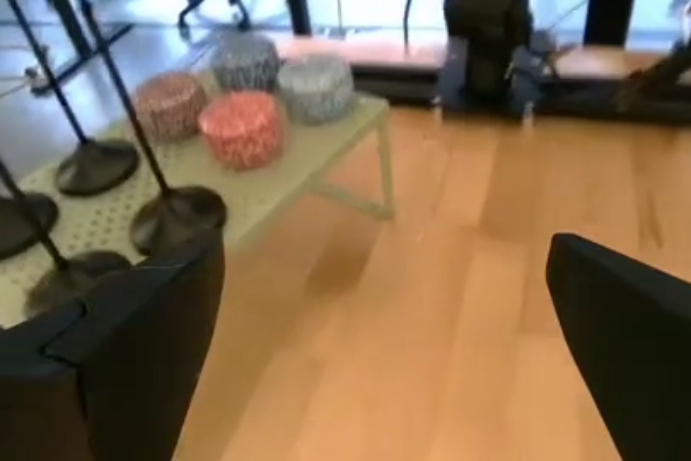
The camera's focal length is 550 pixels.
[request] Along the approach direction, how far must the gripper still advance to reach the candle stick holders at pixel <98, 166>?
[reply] About 12.6 inches.
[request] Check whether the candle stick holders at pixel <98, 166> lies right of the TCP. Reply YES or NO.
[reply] NO
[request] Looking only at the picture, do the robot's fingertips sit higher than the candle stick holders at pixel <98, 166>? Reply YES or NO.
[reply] NO.
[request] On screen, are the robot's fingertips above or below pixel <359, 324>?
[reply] Above.
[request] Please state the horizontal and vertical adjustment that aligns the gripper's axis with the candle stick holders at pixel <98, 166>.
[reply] Left by 7.9 inches, down by 4.0 inches.
